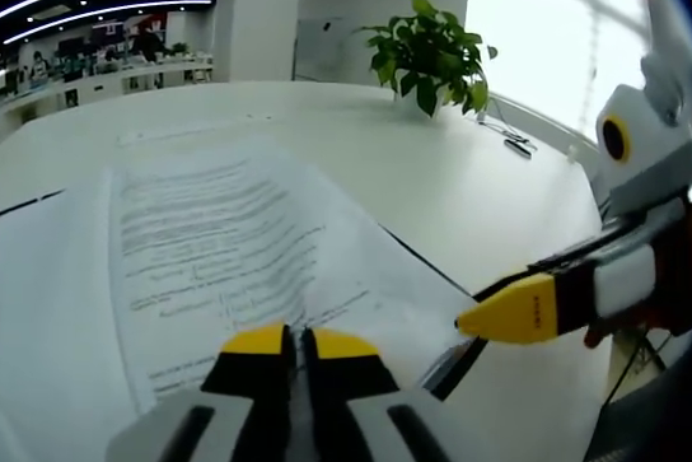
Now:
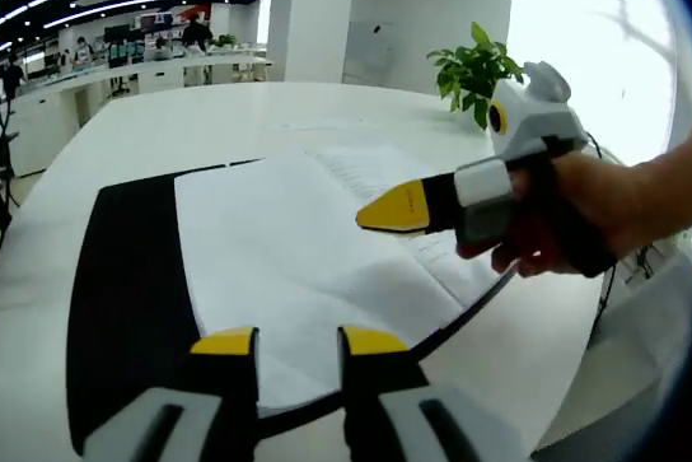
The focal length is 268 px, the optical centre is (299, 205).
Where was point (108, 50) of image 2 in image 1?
[65, 64]
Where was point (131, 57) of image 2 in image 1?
[87, 71]
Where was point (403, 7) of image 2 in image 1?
[355, 1]
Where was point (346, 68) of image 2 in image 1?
[296, 68]
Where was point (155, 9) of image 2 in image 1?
[112, 20]
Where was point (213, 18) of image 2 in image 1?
[168, 27]
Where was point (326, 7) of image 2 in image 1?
[272, 6]
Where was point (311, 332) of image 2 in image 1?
out of view
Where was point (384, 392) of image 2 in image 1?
on the gripper
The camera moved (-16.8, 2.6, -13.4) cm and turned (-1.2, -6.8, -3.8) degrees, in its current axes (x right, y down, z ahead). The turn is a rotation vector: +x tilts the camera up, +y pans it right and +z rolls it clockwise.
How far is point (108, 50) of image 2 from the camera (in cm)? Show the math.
In image 1: (65, 64)
Lens distortion: too large to triangulate
Estimated depth ≈ 353.2 cm
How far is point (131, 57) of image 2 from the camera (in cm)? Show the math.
In image 1: (87, 71)
Lens distortion: too large to triangulate
Estimated depth ≈ 380.8 cm
